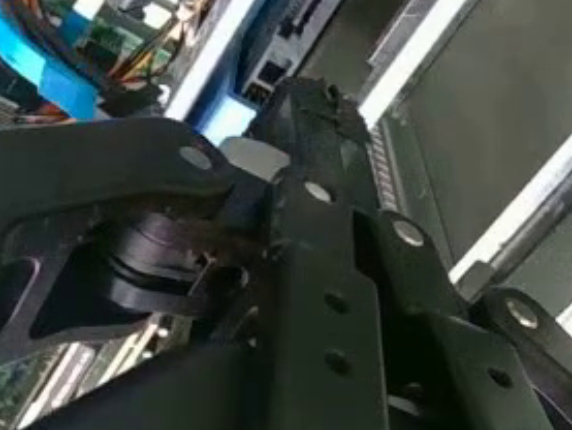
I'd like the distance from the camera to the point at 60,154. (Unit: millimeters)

About 98 millimeters.

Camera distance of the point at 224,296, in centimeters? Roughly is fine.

11 centimeters or so.

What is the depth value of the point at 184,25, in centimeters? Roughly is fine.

27 centimeters, roughly.

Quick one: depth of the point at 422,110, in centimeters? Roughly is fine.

About 33 centimeters.

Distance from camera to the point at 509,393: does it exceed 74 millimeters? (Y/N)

Y

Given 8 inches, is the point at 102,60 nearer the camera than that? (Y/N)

N

